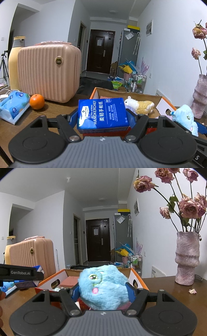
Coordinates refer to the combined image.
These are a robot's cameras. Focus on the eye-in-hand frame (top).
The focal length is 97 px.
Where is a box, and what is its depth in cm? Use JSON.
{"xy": [160, 102], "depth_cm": 40.7}
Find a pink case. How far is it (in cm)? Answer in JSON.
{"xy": [49, 72], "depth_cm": 32.1}
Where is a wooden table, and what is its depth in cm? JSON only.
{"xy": [54, 110], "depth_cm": 32.8}
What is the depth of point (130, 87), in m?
2.111
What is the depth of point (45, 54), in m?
0.299
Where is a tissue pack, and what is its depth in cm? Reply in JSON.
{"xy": [102, 113], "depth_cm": 13.0}
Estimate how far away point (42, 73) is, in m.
0.323
